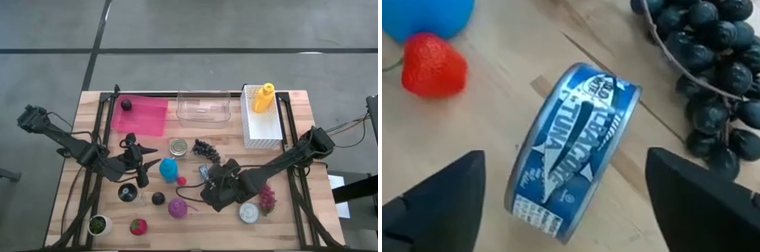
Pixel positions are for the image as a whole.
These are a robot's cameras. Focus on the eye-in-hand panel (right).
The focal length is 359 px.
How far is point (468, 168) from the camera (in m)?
0.09
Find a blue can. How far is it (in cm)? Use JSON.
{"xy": [573, 151], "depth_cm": 13.9}
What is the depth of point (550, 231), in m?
0.16
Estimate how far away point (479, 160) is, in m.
0.10
